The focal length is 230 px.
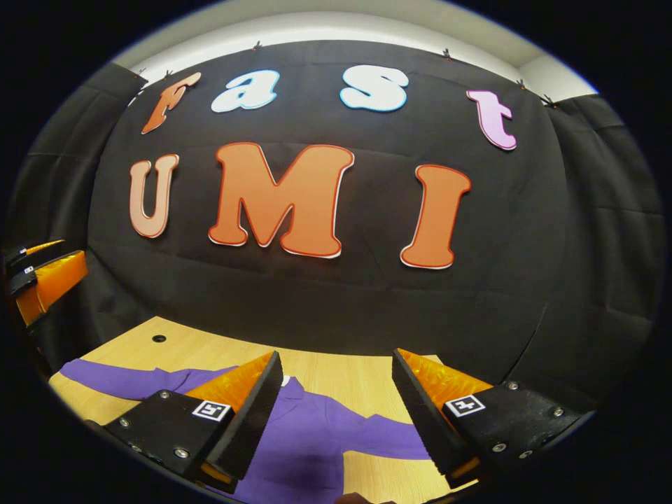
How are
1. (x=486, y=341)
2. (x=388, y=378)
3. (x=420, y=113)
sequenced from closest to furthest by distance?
1. (x=420, y=113)
2. (x=388, y=378)
3. (x=486, y=341)

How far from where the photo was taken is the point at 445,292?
583mm

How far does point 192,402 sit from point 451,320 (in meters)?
0.72

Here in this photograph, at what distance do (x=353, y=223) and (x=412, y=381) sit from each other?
0.46m

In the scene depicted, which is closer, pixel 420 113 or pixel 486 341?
pixel 420 113

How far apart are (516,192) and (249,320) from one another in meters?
0.93

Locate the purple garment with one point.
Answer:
[312,437]

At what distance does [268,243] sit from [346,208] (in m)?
0.21

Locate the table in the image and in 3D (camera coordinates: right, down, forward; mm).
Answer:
(344, 374), at (25, 398, 560)

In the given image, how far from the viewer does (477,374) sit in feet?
2.17

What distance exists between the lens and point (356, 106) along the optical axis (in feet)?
1.49

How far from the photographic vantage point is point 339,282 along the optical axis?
57.8 cm

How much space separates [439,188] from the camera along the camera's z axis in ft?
1.61

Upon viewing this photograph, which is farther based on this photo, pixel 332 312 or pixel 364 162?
pixel 332 312

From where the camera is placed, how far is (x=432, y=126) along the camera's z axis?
45.7 cm

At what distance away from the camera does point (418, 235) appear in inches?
20.85

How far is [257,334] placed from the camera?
25.85 inches

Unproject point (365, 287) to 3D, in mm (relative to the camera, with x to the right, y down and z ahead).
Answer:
(78, 105, 582)

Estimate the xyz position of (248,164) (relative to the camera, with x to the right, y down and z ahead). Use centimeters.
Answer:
(-20.8, -24.2, 47.9)
